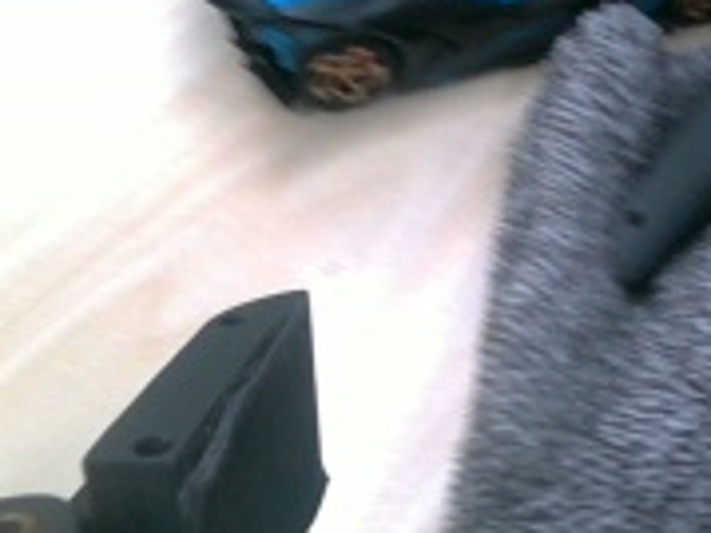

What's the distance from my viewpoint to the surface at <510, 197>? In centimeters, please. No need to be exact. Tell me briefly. The depth is 17 centimetres.
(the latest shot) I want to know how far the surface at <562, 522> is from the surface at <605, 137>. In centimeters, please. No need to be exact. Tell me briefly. It comes to 8 centimetres.
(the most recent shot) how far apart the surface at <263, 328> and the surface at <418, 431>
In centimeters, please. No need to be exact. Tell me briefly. roughly 7 centimetres
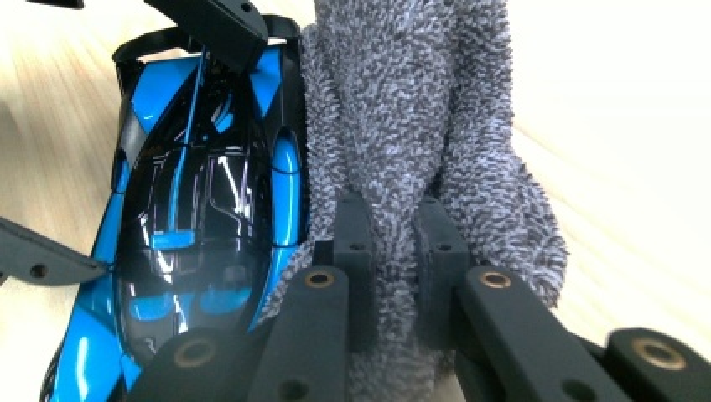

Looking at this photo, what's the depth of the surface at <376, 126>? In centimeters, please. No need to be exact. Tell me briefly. Estimated at 8 centimetres.
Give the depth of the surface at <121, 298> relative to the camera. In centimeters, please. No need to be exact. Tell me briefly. Approximately 10 centimetres.
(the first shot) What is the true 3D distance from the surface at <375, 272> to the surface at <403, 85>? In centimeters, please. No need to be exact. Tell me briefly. Approximately 5 centimetres.
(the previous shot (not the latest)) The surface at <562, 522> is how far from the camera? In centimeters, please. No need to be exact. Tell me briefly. Close to 12 centimetres.
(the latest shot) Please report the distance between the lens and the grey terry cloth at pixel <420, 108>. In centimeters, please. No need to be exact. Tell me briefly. Its depth is about 8 centimetres.
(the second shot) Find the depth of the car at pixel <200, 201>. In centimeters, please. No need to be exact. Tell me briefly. Maybe 10 centimetres.
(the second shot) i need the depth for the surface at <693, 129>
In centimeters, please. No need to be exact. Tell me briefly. It's 13 centimetres away.
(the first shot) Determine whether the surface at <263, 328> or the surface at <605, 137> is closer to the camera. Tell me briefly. The surface at <263, 328>, by the look of it.
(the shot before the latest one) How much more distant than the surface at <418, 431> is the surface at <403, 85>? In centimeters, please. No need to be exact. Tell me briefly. 4 centimetres behind.
